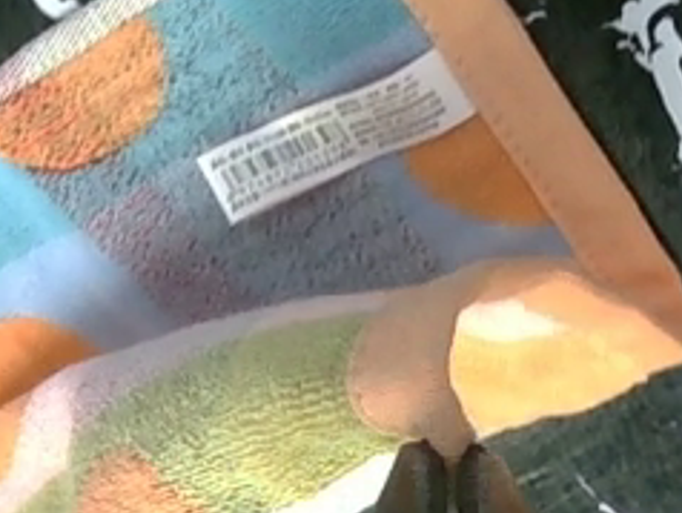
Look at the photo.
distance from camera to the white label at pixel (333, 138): 0.23 m.
